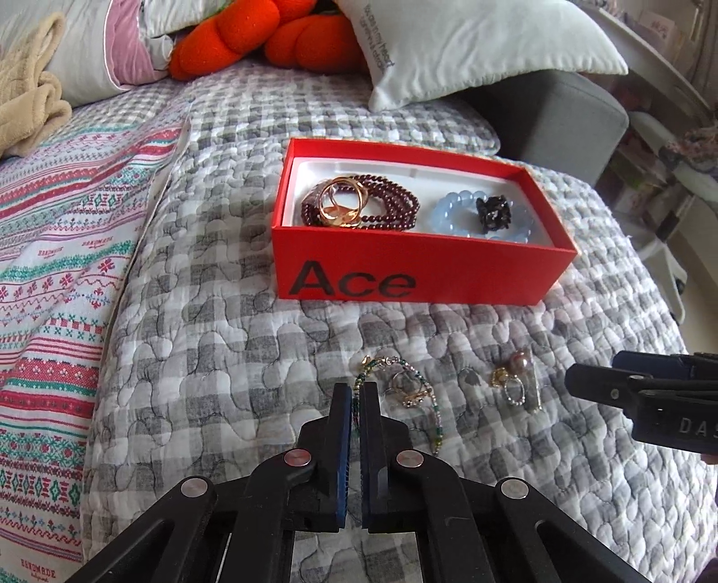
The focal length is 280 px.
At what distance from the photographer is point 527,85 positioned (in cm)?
34.5

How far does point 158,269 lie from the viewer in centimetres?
20.2

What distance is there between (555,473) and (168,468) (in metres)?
0.21

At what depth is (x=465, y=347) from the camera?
7.60 inches

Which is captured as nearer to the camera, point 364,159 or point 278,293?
point 278,293

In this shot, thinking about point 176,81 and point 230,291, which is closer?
point 230,291

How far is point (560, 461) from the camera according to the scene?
15.1 centimetres

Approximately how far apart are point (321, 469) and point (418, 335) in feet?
0.42

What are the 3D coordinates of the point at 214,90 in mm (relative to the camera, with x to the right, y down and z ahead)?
(-246, -357, 440)

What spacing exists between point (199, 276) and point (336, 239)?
4.01 inches

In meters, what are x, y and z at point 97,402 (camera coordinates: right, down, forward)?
(-0.178, 0.068, 0.166)

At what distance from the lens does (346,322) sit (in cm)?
19.4

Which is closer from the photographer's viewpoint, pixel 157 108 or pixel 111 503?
pixel 111 503

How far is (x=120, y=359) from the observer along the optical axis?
16.5cm

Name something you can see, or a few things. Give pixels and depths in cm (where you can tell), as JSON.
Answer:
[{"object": "striped blanket", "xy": [59, 250]}, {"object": "thin green beaded bracelet", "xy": [438, 431]}, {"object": "orange plush", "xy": [269, 40], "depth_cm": 49.3}, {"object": "dark red bead bracelet", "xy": [395, 202]}, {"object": "gold ring", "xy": [343, 202]}]

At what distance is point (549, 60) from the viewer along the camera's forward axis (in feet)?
0.99

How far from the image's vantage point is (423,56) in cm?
34.2

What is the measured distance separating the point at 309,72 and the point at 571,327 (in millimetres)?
603
